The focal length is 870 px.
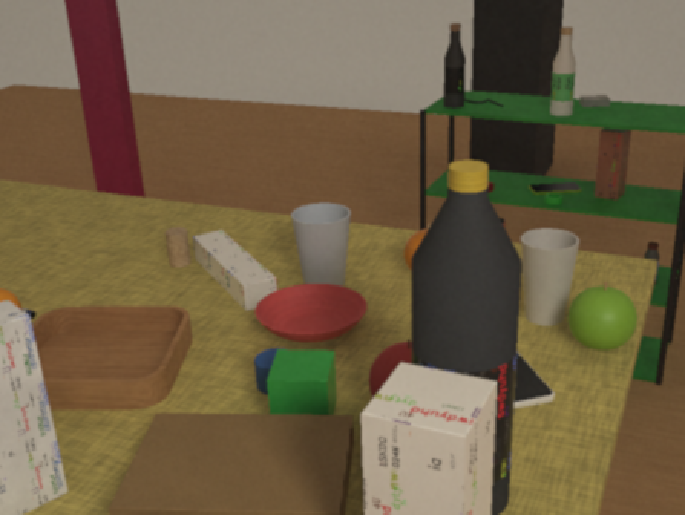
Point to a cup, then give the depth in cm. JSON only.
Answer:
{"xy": [322, 241], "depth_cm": 114.6}

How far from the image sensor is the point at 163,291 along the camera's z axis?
120.4 centimetres

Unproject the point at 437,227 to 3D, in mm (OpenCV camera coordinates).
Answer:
(74, -23, 670)

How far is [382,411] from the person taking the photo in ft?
1.85

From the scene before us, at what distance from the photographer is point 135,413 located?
92.9 cm

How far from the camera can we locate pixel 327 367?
34.74 inches

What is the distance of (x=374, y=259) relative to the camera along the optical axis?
1.28 metres

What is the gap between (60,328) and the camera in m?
1.09

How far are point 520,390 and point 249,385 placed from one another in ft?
0.98

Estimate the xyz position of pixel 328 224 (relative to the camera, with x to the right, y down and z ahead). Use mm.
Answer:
(-18, -43, 1135)

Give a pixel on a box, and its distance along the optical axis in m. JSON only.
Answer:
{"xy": [239, 477], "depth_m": 0.767}

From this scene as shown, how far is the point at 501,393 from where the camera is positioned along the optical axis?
0.70 m

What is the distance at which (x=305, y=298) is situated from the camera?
1130 millimetres

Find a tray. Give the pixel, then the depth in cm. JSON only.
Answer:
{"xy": [111, 354], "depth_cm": 104.1}
